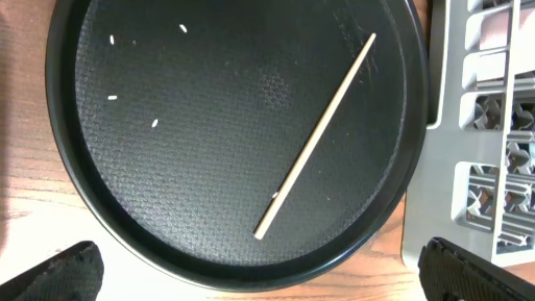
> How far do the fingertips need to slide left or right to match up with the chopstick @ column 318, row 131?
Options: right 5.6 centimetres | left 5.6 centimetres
right 5.6 centimetres
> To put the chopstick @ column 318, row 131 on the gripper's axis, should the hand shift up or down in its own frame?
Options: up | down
down
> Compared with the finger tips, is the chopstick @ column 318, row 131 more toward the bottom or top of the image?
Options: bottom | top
top
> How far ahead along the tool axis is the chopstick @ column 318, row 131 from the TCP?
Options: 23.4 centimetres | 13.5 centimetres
23.4 centimetres
